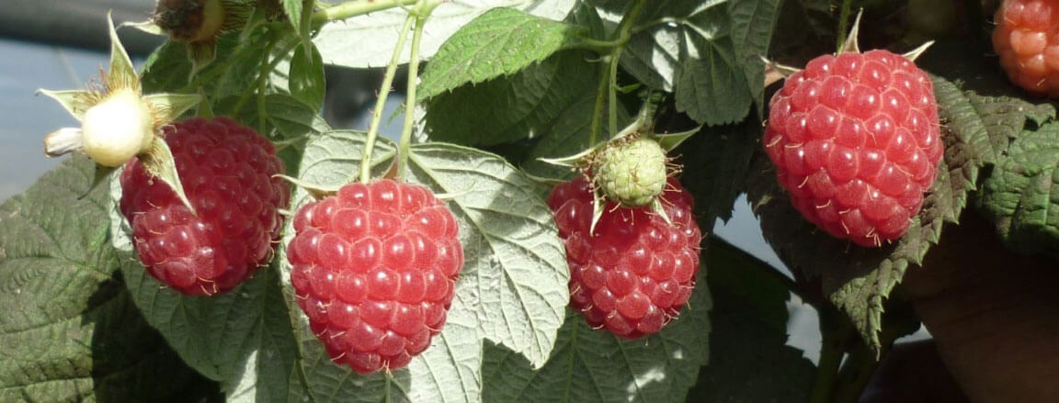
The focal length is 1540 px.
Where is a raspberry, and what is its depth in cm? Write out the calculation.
Position in the image: (856, 143)
Endpoints: (849, 54), (864, 244)
Apparent span = sqrt((864 - 849)^2 + (244 - 54)^2) = 191 px
Physical span: about 2.5 cm
Depth = focal length * physical span / apparent span = 1540 * 2.5 / 191 = 20.2 cm
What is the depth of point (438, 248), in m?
0.197
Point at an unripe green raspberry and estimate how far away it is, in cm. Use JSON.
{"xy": [631, 172], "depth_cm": 20.6}
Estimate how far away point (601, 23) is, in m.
0.245
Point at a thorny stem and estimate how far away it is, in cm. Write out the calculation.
Position in the image: (381, 104)
Endpoints: (360, 180), (409, 15)
Apparent span = sqrt((409 - 360)^2 + (180 - 15)^2) = 172 px
Physical span: about 2.3 cm
Depth = focal length * physical span / apparent span = 1540 * 2.3 / 172 = 20.6 cm
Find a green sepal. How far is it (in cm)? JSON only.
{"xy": [119, 62], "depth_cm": 19.7}
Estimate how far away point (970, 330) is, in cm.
22.7
